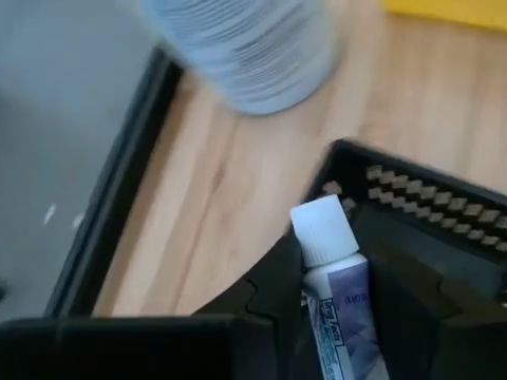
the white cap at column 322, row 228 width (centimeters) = 1.5
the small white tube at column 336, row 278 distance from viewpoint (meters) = 0.090
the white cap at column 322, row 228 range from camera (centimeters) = 9.8
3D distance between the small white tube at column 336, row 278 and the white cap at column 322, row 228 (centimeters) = 1.5
